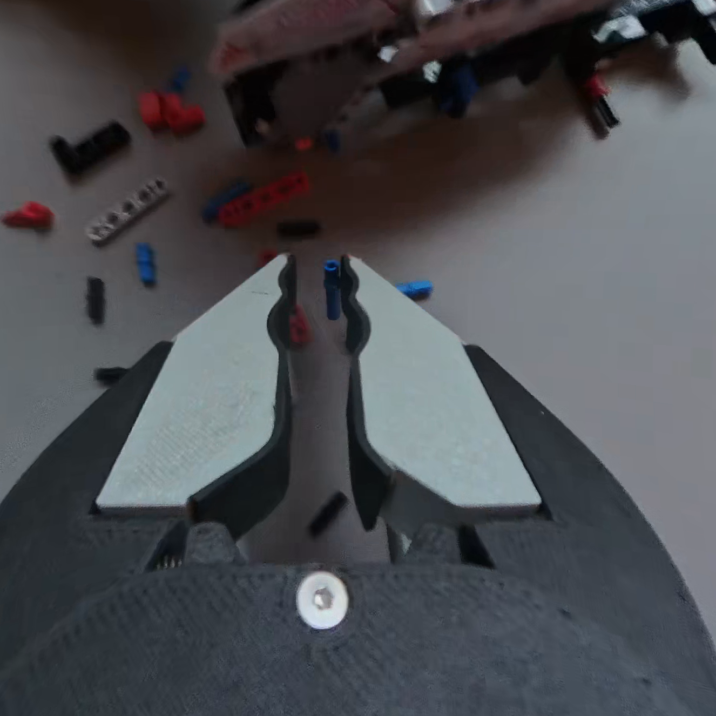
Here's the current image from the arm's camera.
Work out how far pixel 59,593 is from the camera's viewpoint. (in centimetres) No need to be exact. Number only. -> 6
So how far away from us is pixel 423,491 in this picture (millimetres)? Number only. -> 70
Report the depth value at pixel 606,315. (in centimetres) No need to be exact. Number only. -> 17
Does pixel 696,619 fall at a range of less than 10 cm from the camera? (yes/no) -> Yes
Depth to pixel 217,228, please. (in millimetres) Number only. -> 169
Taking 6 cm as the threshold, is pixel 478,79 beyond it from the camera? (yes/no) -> Yes
